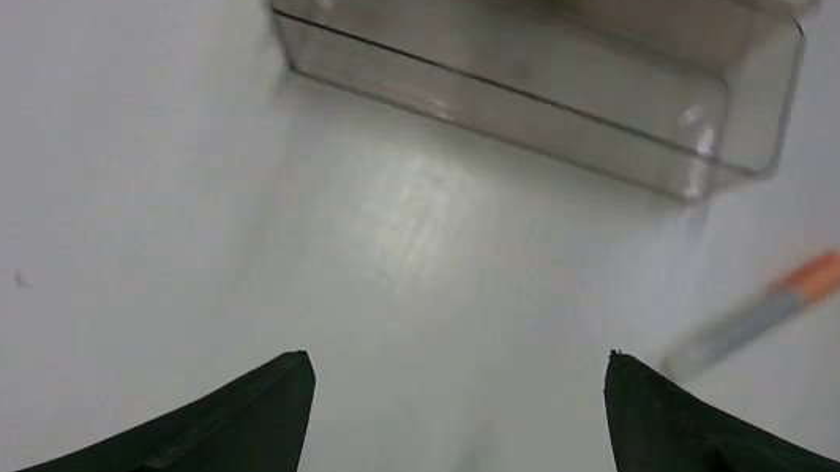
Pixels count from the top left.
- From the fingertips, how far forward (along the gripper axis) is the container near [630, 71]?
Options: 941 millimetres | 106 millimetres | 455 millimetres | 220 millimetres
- 220 millimetres
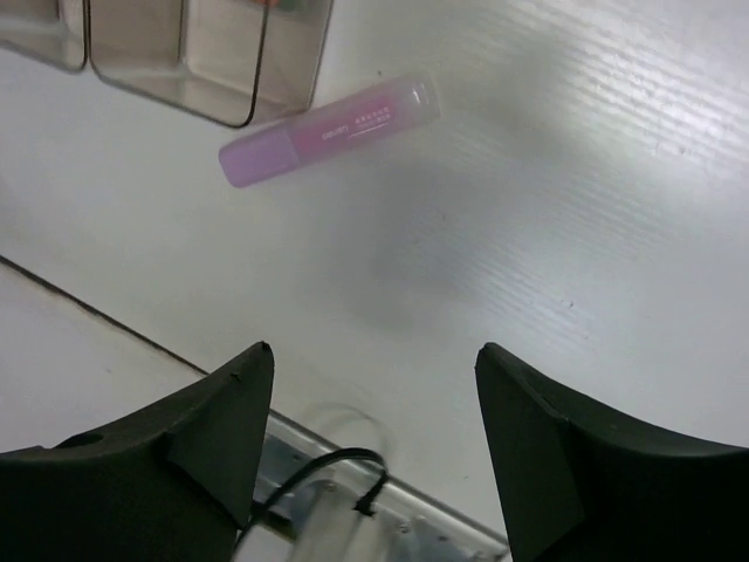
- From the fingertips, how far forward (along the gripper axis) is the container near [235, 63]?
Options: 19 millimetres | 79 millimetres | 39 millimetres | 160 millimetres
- 160 millimetres
